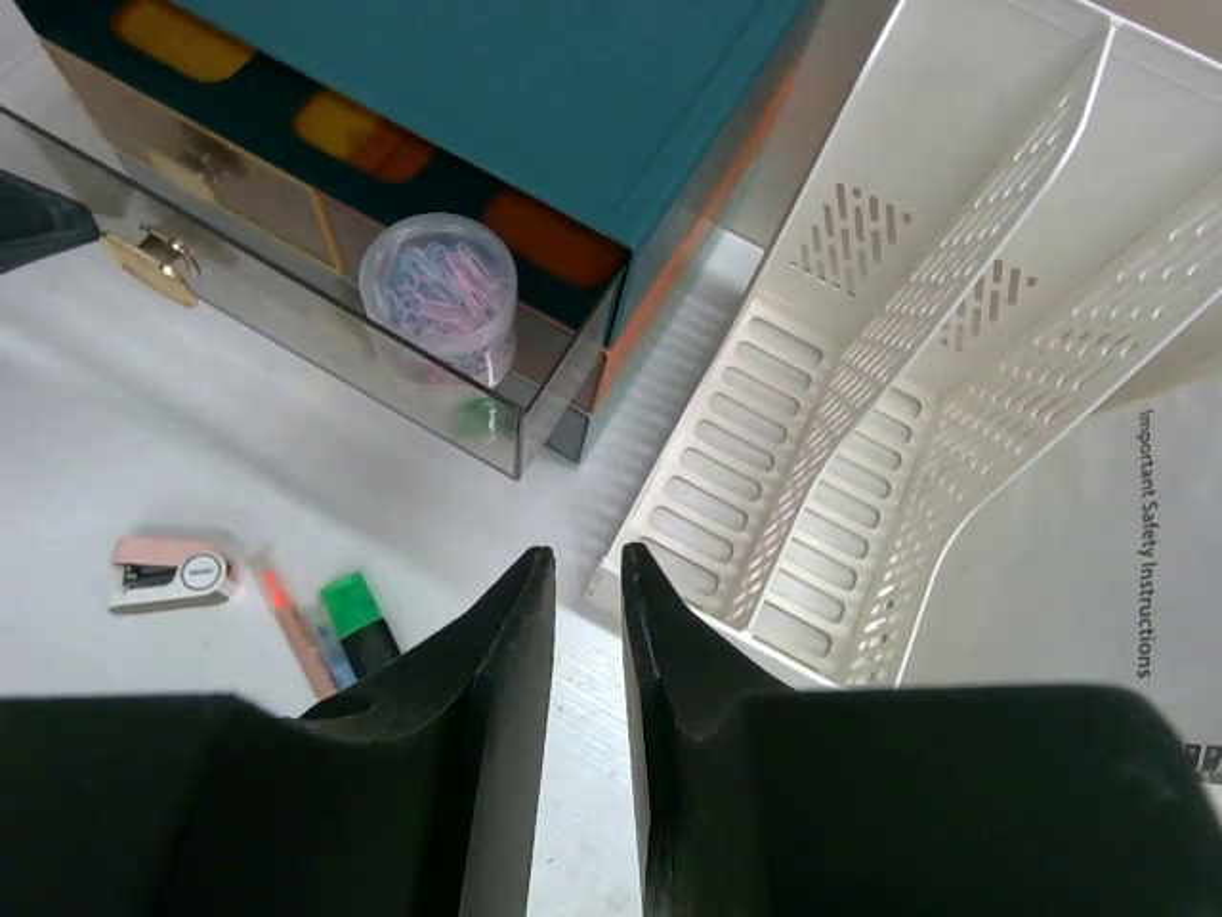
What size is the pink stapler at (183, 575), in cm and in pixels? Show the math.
Real size ≈ 5.9 cm
Edge pixels: (123, 575), (235, 575)
Size in pixels = 235 - 123 = 112 px
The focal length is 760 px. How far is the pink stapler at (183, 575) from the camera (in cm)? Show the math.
Distance from the camera = focal length × real size / size in pixels = 760 × 5.9 / 112 = 40.0 cm
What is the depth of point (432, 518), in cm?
47.0
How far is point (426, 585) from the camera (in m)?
0.455
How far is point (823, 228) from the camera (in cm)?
46.6
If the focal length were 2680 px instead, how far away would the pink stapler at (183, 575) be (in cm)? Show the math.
Distance from the camera = focal length × real size / size in pixels = 2680 × 5.9 / 112 = 141.2 cm
